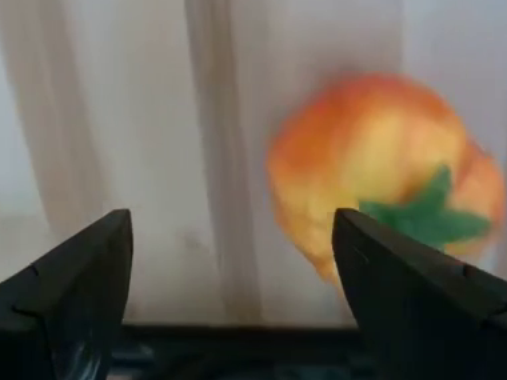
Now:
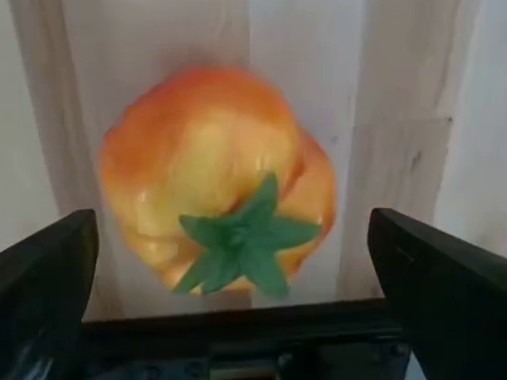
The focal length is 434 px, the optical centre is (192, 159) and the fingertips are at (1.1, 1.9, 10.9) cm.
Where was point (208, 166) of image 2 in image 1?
[381, 160]
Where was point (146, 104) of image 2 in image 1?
[314, 106]
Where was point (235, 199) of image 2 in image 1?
[405, 192]
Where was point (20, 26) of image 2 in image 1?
[194, 45]
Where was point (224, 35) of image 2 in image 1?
[379, 48]
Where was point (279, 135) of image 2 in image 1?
[448, 134]
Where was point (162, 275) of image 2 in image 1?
[321, 266]
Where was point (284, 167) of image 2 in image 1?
[454, 164]
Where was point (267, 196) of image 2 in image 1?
[437, 190]
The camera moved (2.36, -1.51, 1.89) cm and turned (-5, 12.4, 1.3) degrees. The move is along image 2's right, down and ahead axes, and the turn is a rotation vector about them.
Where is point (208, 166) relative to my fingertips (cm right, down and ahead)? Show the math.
In image 1: (381, 160)
Lens distortion: small
Corrected for the turn = (381, 160) rotated by (5, -12.4, -1.3) degrees = (277, 120)
Parallax in x = 277 - 208 = 69 px
Pixels from centre = 277 - 192 = 85 px
Depth = (focal length * move right - pixels from centre * move ahead) / parallax = (434 * 2.36 - 85 * 1.89) / 69 = (1024.24 - 160.65) / 69 = 863.59 / 69 = 12.5 cm
Right of the camera = (x - centre x) * depth / focal length = (208 - 192) * 12.5 / 434 = 0.5 cm
Down from the camera = (y - centre y) * depth / focal length = (166 - 159) * 12.5 / 434 = 0.2 cm
From the fingertips = (right, down, depth) - fingertips = (0.5, 0.2, 12.5) - (1.1, 1.9, 10.9) = (-0.6, -1.7, 1.6) cm
Between the fingers? no
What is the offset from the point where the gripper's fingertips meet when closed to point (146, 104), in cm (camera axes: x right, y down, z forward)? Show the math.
In image 1: (314, 106)
Lens distortion: small
Corrected for the turn = (314, 106) rotated by (5, -12.4, -1.3) degrees = (216, 68)
Parallax in x = 216 - 146 = 70 px
Pixels from centre = 216 - 192 = 24 px
Depth = (focal length * move right - pixels from centre * move ahead) / parallax = (434 * 2.36 - 24 * 1.89) / 70 = (1024.24 - 45.36) / 70 = 978.88 / 70 = 14.0 cm
Right of the camera = (x - centre x) * depth / focal length = (146 - 192) * 14.0 / 434 = -1.5 cm
Down from the camera = (y - centre y) * depth / focal length = (104 - 159) * 14.0 / 434 = -1.8 cm
From the fingertips = (right, down, depth) - fingertips = (-1.5, -1.8, 14.0) - (1.1, 1.9, 10.9) = (-2.6, -3.7, 3.1) cm
Between the fingers? no
